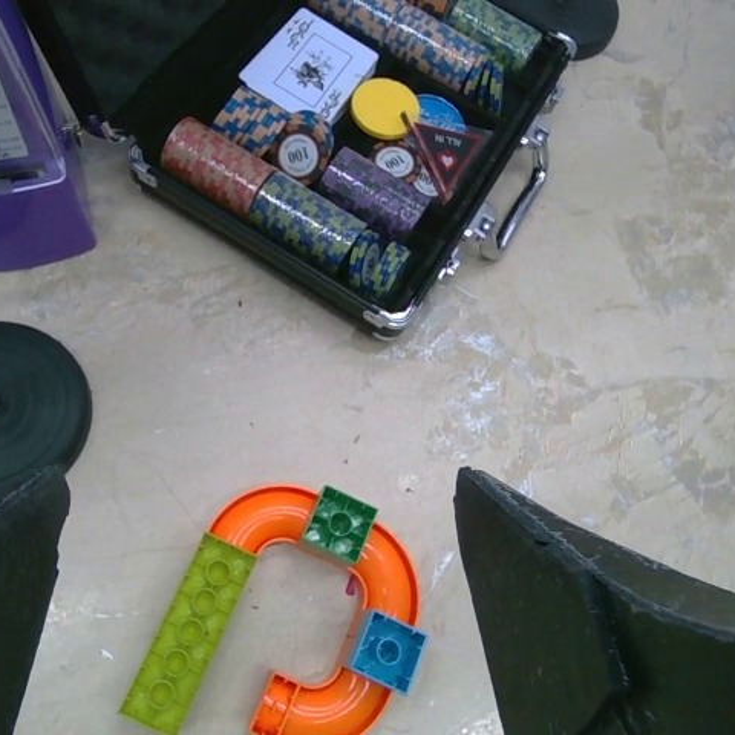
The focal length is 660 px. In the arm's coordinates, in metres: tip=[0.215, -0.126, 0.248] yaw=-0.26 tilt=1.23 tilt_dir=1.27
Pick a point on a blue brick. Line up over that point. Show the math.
Blue brick: at (388, 650)
Spot straight below the gripper: (226, 572)
Gap right in the image ≈ 0.085 m
Gap up in the image ≈ -0.037 m
Image right, in the arm's axes = (cos(yaw), sin(yaw)) = (cos(-0.26), sin(-0.26)) = (0.966, -0.257)
Image up, in the arm's axes = (-sin(yaw), cos(yaw)) = (0.257, 0.966)
Move = gap right × image right + gap up × image up = 0.085 × (0.966, -0.257) + (-0.037) × (0.257, 0.966) = (0.073, -0.058) m
Target = tip + move = (0.215, -0.126) + (0.073, -0.058) = (0.288, -0.184) m
Length of the move = √(0.073² + (-0.058)²) = 0.093 m
Lined up before moving (within 0.02 m)? 0.093 ≥ 0.02, so no
